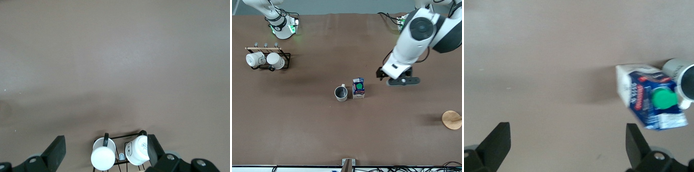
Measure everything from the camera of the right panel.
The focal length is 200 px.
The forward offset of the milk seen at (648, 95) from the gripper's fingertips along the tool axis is 14.6 cm.
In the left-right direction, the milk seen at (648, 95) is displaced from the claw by 11.7 cm to the right.
